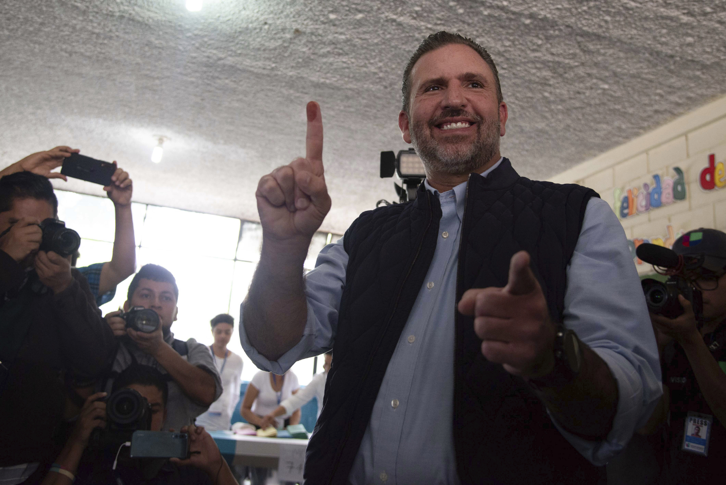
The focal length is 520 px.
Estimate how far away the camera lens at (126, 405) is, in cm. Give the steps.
Endpoints: (110, 404), (139, 404)
True size ~ 8.7 cm
Size in pixels = 139 - 110 = 29 px
Distance = focal length * true size / size in pixels = 520 * 8.7 / 29 = 156.0 cm
